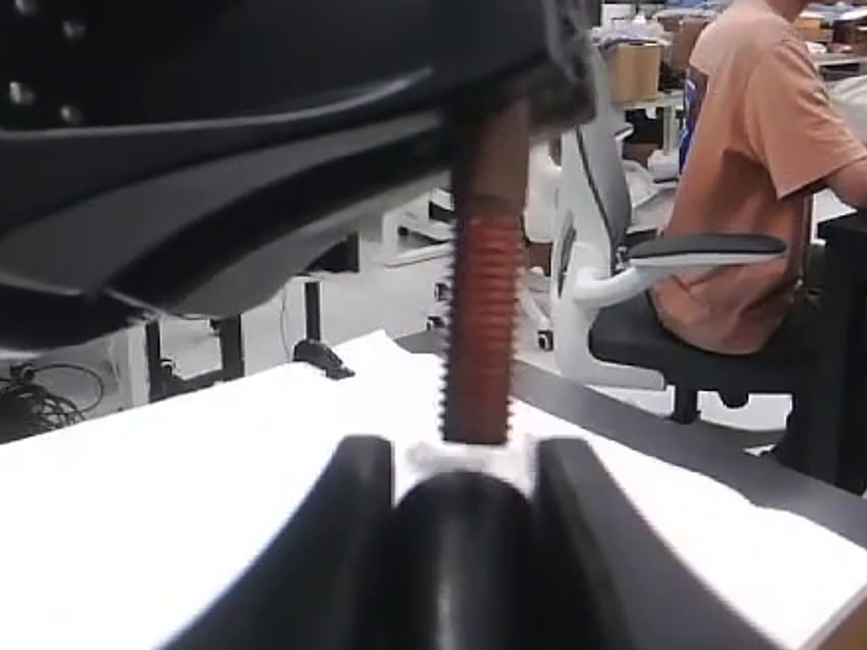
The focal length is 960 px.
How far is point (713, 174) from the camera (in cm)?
172.9
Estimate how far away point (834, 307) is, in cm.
150.7
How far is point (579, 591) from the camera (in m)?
0.088
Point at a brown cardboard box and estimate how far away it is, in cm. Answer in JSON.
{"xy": [630, 60], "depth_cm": 363.4}
